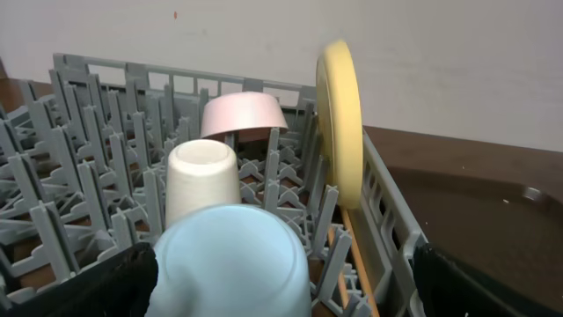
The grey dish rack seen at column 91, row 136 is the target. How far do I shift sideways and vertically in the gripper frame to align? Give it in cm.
left: 22.8 and down: 5.2
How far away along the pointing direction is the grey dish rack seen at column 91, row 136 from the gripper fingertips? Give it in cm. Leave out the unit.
24.1
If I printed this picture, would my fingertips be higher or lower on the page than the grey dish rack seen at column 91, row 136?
lower
